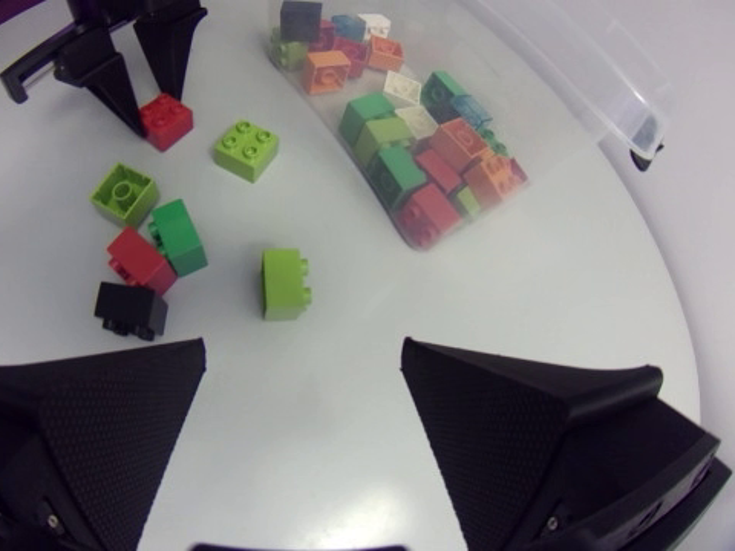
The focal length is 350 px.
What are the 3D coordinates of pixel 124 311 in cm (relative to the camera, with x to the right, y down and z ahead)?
(-11.5, 1.9, 13.7)

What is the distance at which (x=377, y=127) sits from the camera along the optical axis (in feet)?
0.647

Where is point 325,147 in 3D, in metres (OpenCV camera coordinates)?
(-0.029, -0.094, 0.244)

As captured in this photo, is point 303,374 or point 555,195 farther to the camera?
point 555,195

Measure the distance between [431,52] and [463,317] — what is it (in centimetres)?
16.6

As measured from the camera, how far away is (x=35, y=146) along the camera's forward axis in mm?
166

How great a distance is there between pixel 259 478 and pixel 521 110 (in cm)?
21.2

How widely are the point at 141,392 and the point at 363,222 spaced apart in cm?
18.4

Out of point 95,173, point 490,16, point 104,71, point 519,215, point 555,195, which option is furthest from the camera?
point 555,195

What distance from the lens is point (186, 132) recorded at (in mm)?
210

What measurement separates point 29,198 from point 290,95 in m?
0.223

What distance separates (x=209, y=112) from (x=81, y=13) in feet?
0.431

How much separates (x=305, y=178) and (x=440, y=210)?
96mm

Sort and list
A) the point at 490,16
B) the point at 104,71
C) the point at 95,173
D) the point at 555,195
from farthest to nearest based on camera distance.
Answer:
the point at 555,195, the point at 95,173, the point at 104,71, the point at 490,16

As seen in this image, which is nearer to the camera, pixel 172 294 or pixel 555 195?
pixel 172 294

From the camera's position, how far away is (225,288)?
0.618ft

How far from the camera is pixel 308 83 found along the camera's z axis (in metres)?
0.233

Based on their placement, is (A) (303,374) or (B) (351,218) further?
(B) (351,218)

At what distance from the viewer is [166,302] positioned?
0.572 ft

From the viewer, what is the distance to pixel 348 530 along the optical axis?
16.5 cm

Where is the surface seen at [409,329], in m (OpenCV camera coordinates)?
(0.027, 0.034, 0.217)

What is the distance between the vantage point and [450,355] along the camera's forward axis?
0.288ft

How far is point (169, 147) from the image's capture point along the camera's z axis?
0.668 ft
